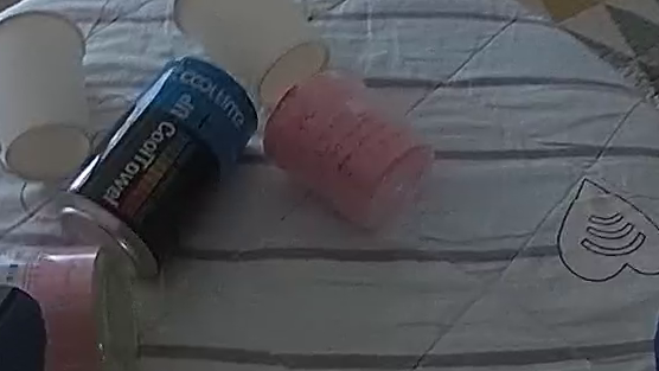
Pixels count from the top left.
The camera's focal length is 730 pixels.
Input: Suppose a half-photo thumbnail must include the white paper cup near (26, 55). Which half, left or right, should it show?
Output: Left
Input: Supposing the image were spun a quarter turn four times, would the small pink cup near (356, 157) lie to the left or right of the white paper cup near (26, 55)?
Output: Right
